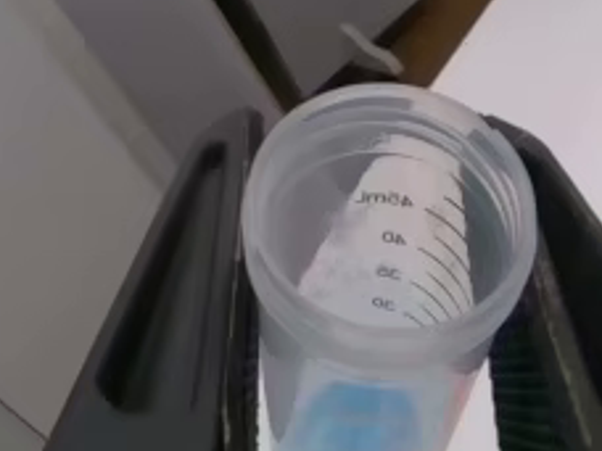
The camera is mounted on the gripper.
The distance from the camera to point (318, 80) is 185.0 cm.
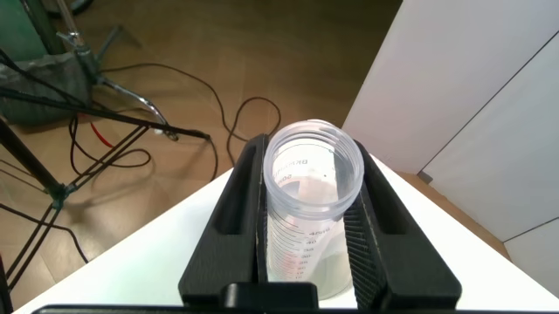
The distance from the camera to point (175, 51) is 162.4 cm.
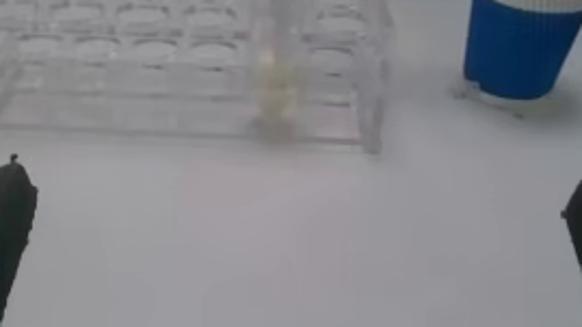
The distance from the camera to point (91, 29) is 39.0 cm.
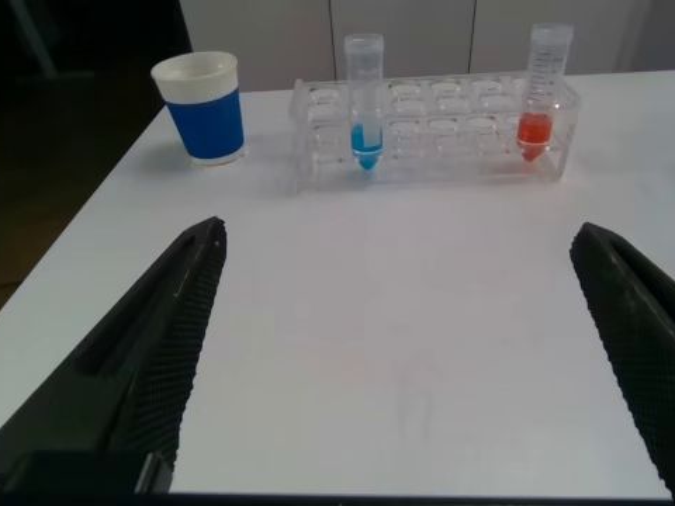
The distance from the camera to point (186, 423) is 25.2 cm.
